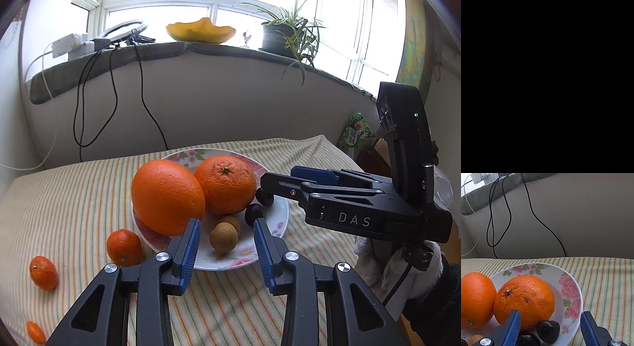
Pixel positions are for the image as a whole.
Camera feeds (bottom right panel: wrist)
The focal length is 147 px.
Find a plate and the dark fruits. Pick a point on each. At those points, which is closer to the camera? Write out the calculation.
Plate: at (572, 288), depth: about 18.2 cm
Dark fruits: at (548, 331), depth: about 13.4 cm
Depths: 13.4 < 18.2
Closer to the camera: dark fruits
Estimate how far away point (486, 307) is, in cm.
15.9
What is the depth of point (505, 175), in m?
0.40
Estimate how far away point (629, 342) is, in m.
0.14
